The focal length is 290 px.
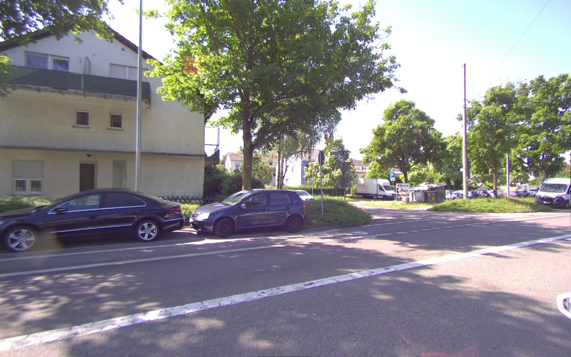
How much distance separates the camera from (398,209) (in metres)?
19.6

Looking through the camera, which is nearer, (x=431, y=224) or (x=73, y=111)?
(x=431, y=224)

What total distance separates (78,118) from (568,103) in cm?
4072

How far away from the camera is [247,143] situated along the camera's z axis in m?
13.1

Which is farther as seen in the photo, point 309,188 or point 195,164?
point 309,188

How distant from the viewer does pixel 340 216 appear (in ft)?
39.9

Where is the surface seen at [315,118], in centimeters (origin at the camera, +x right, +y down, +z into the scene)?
(129, -275, 1353)

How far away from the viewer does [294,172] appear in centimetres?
6132

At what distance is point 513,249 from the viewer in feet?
22.0

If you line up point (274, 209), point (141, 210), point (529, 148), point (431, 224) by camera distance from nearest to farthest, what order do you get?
1. point (141, 210)
2. point (274, 209)
3. point (431, 224)
4. point (529, 148)

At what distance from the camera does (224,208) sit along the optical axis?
30.7 feet

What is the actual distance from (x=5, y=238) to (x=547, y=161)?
37.4 meters

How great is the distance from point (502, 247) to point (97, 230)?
10085mm

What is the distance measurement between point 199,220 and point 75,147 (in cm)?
1020

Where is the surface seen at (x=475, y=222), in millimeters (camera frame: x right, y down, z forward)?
(7657, 1641, 11925)

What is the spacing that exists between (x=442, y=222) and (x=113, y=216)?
1191 cm

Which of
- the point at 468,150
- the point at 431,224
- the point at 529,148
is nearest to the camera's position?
the point at 431,224

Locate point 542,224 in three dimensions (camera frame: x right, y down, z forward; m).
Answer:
(9.86, 1.61, 11.32)

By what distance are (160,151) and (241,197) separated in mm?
8927

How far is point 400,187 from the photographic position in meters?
26.8

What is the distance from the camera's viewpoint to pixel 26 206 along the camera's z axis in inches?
296

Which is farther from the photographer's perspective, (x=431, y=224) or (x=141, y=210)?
(x=431, y=224)

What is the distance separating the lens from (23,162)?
15.1 meters
